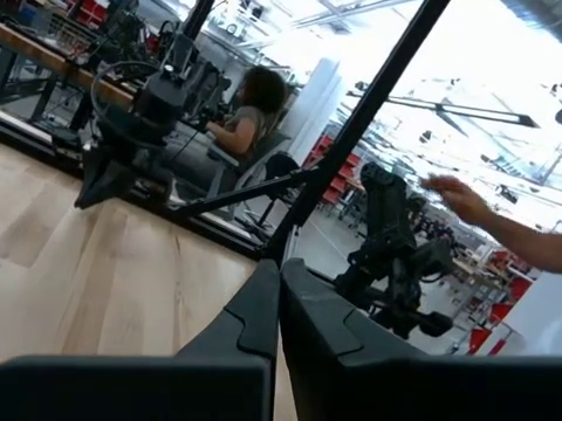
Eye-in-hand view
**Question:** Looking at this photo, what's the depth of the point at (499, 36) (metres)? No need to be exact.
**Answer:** It's roughly 3.9 metres from the lens.

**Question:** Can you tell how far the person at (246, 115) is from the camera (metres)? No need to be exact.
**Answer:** The depth is 2.7 metres.

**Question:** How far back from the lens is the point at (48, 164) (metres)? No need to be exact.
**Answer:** Around 0.6 metres.

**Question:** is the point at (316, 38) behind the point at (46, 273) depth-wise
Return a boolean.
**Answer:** True

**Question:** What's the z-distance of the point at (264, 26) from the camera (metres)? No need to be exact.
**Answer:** About 5.5 metres.

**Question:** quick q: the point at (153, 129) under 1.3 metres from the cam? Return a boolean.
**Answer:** True

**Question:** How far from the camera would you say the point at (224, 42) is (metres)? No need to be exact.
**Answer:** It's 5.5 metres away.

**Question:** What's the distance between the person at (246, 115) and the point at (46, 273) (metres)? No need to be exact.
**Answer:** Roughly 2.4 metres.

